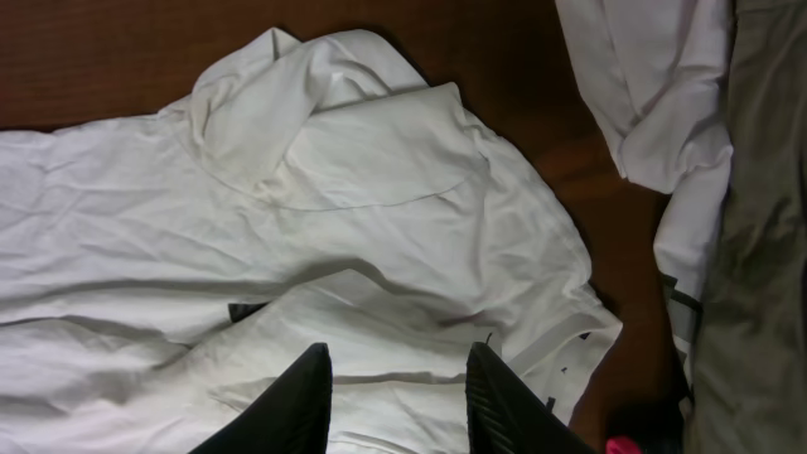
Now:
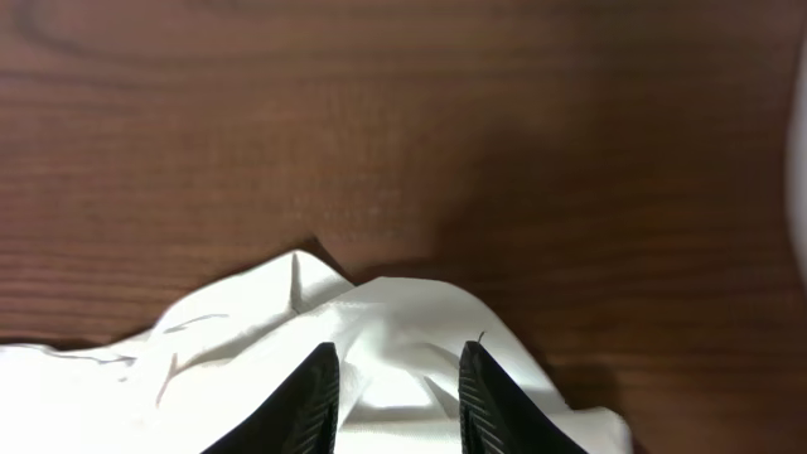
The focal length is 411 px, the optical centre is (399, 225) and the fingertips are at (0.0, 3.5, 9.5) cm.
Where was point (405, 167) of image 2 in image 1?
out of view
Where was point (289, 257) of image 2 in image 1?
[269, 33]
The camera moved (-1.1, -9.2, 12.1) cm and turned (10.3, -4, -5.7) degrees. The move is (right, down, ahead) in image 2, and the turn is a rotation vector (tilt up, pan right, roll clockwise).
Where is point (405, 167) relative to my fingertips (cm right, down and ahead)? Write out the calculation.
Same point in image 1: out of view, so can't triangulate
Depth by eye: about 16.1 cm
Right of the camera = (x - centre x) * depth / focal length = (405 - 399) * 16.1 / 411 = 0.2 cm
Down from the camera = (y - centre y) * depth / focal length = (167 - 225) * 16.1 / 411 = -2.3 cm
From the fingertips = (right, down, depth) - fingertips = (0.2, -2.3, 16.1) - (0.0, 3.5, 9.5) = (0.2, -5.8, 6.6) cm
If I closed now, would that point be between the fingertips? no
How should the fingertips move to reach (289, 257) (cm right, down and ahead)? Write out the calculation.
Same point in image 1: (269, 33)
Lens distortion: small
Corrected for the turn = (269, 33) rotated by (-10.3, 4, 5.7) degrees = (322, 110)
Disparity in y = 110 - 257 = -147 px
Pixels from centre = 110 - 225 = -115 px
Depth = (focal length * move down - pixels from centre * move ahead) / disparity = (411 * (-9.2) - (-115) * 12.1) / (-147) = (-3781.2 - (-1391.5)) / (-147) = -2389.7 / (-147) = 16.3 cm
Right of the camera = (x - centre x) * depth / focal length = (289 - 399) * 16.3 / 411 = -4.4 cm
Down from the camera = (y - centre y) * depth / focal length = (257 - 225) * 16.3 / 411 = 1.3 cm
From the fingertips = (right, down, depth) - fingertips = (-4.4, 1.3, 16.3) - (0.0, 3.5, 9.5) = (-4.4, -2.2, 6.8) cm
If I closed now, would that point be between the fingertips? no
